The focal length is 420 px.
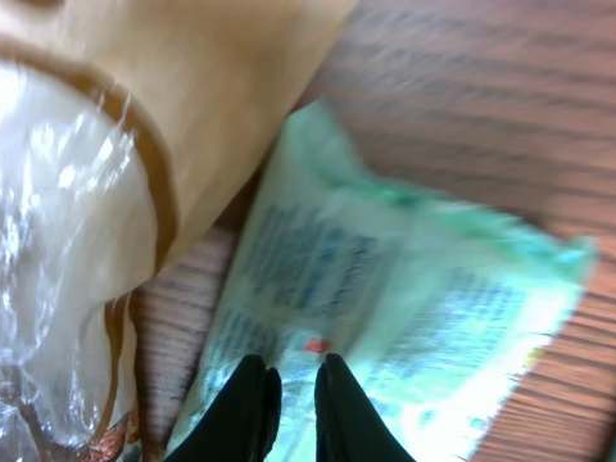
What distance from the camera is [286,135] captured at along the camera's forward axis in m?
0.08

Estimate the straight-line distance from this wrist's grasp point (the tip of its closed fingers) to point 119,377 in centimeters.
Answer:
3.9

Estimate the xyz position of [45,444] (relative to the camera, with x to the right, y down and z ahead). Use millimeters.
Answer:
(-61, 50, 93)

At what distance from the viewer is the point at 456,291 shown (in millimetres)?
81

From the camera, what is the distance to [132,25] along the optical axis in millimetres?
68

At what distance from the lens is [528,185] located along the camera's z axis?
0.11 meters

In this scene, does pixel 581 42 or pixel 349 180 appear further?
pixel 581 42

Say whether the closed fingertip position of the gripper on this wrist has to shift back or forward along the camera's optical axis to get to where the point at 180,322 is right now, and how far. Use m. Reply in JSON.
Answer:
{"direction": "forward", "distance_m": 0.023}

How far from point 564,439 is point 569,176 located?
8.9 centimetres

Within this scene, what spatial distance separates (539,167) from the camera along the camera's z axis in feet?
0.35

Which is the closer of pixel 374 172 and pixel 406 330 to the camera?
pixel 406 330

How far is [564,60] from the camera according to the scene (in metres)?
0.10

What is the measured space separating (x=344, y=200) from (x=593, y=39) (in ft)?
0.24

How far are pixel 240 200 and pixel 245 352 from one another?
3.7 centimetres

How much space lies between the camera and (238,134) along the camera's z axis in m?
0.08

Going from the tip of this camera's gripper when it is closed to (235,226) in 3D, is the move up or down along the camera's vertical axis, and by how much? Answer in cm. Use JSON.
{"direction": "up", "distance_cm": 3.5}

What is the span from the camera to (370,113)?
101mm

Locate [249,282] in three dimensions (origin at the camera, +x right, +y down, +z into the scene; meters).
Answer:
(-0.012, 0.011, 0.086)

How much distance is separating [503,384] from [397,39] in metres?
0.08

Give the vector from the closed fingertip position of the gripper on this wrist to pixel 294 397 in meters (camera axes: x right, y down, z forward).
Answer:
(0.004, 0.003, -0.002)

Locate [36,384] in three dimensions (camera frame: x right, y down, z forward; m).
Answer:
(-0.060, 0.034, 0.087)

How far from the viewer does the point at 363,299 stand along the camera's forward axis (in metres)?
0.08

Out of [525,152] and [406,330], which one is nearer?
[406,330]

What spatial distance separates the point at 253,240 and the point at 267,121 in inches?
0.93
